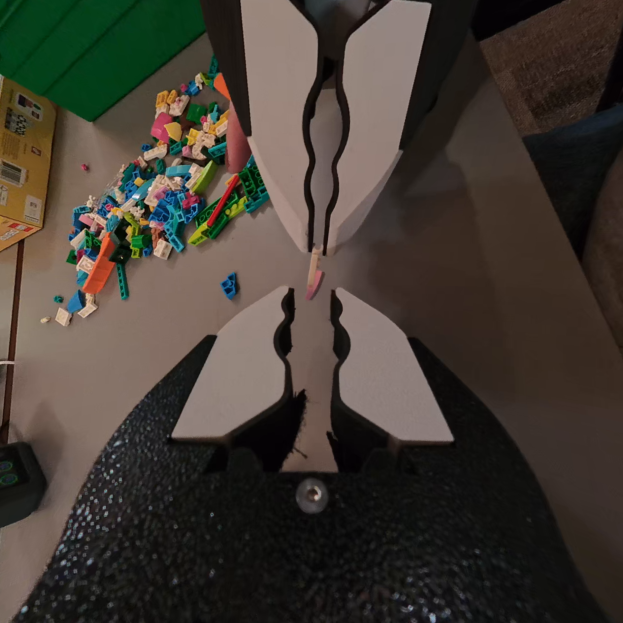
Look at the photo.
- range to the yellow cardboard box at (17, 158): 36 centimetres.
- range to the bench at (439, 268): 16 centimetres.
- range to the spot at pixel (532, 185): 14 centimetres.
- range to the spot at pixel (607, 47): 72 centimetres.
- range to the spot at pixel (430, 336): 15 centimetres.
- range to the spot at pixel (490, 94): 16 centimetres.
